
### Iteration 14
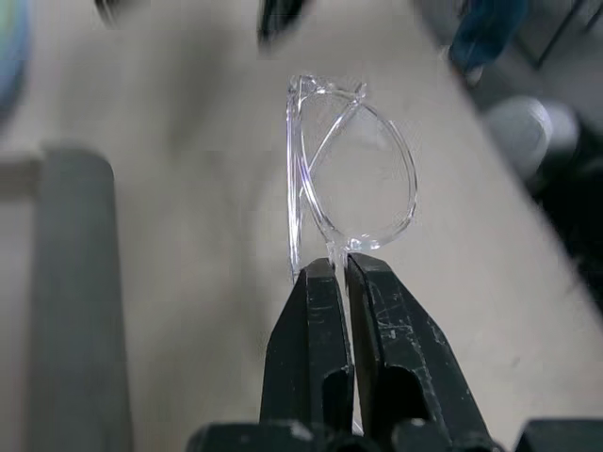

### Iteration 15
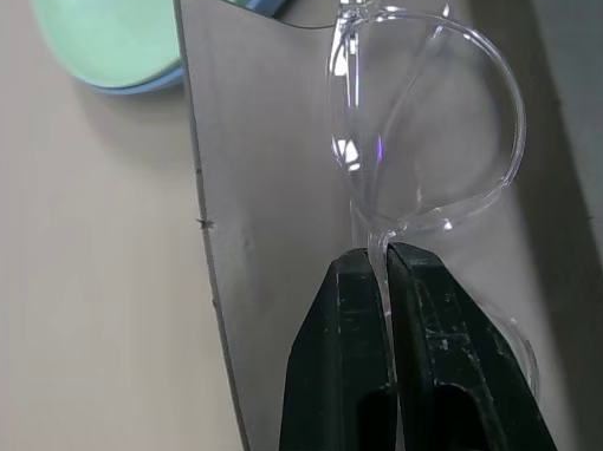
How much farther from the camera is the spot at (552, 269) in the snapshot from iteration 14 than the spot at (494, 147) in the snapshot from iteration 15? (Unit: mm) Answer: 44 mm
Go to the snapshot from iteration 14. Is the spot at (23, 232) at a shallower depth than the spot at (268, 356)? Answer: no
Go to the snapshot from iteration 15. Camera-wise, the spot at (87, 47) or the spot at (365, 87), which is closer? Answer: the spot at (365, 87)
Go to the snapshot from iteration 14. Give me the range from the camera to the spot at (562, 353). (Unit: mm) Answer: ~143 mm
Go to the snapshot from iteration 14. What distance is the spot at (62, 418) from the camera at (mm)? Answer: ~116 mm
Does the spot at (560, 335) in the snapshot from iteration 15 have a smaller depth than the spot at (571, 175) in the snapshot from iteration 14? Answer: yes
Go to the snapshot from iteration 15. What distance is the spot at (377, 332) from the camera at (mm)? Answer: ~69 mm
